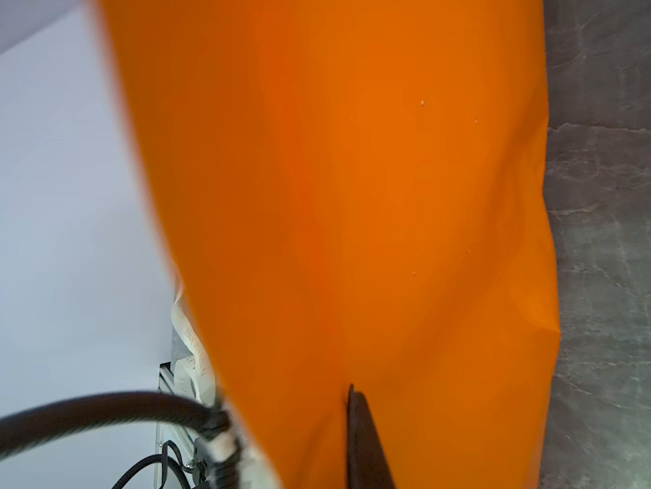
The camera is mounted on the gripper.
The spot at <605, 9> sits 14.7 cm from the camera.
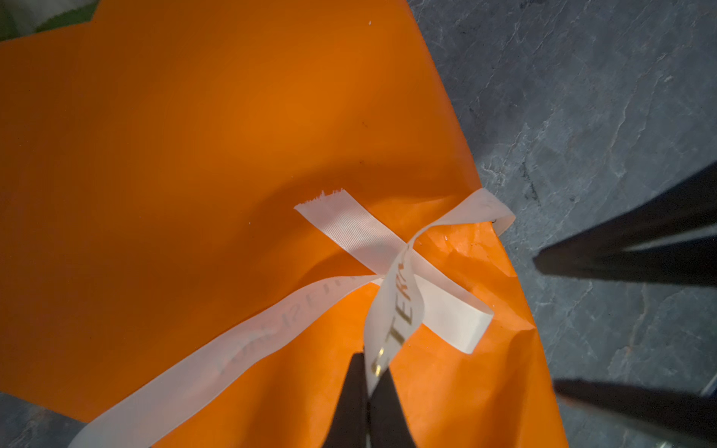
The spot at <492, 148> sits 19.3 cm from the camera.
